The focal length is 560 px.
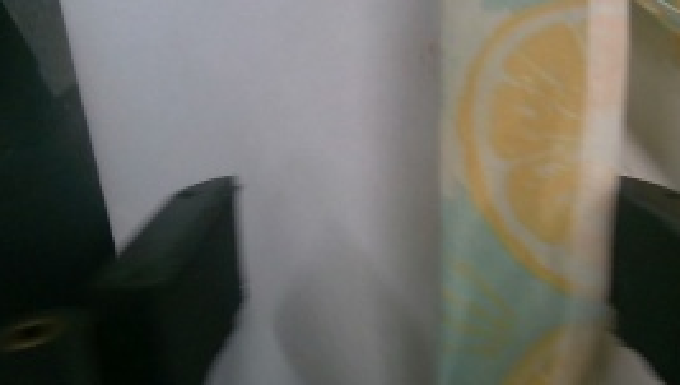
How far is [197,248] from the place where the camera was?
77mm

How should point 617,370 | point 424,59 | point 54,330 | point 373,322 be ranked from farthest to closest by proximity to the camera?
point 424,59
point 373,322
point 617,370
point 54,330

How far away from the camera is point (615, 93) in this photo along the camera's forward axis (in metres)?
0.093

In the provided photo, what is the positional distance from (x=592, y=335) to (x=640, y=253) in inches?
0.59

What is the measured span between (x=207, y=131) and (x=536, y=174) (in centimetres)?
7.9

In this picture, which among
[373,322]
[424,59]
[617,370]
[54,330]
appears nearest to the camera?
[54,330]

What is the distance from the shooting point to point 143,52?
14.7 centimetres

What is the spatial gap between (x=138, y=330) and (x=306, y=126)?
7.6 cm

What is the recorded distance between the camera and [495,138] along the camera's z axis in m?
0.095

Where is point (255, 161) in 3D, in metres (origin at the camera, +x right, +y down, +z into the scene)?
(-0.019, -0.007, 0.131)

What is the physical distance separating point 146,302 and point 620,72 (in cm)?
8.4

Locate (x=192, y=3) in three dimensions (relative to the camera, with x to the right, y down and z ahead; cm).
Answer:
(-4.0, -5.1, 15.1)

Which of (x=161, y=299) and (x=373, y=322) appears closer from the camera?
(x=161, y=299)

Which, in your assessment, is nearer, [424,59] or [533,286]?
[533,286]

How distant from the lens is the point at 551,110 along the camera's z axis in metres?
0.094

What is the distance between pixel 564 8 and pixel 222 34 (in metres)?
0.087

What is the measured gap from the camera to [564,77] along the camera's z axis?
94mm

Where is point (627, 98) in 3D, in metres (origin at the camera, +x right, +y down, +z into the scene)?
(0.065, -0.021, 0.120)

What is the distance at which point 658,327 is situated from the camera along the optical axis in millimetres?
72

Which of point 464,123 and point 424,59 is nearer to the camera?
point 464,123

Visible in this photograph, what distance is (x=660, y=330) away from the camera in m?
0.072

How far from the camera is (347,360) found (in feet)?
0.368

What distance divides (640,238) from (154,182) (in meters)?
0.103
